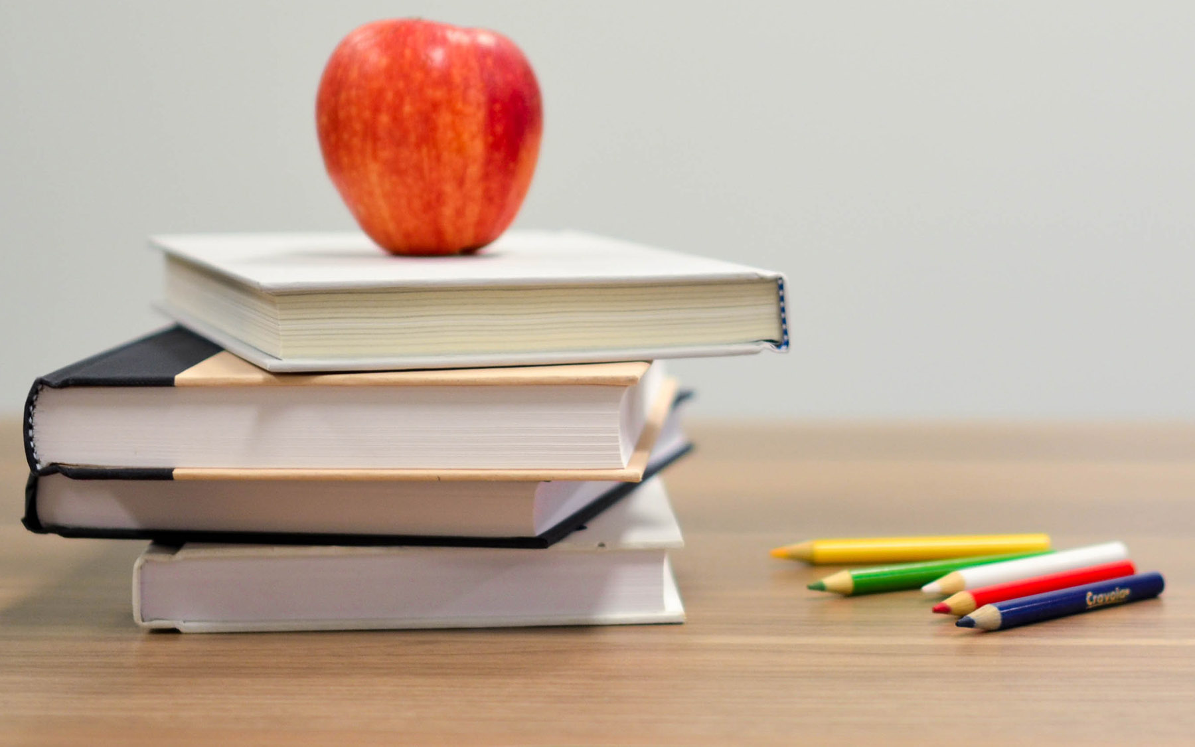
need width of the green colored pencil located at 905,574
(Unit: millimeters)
8
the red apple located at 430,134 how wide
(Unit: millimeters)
74
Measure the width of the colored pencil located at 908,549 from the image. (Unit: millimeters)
8
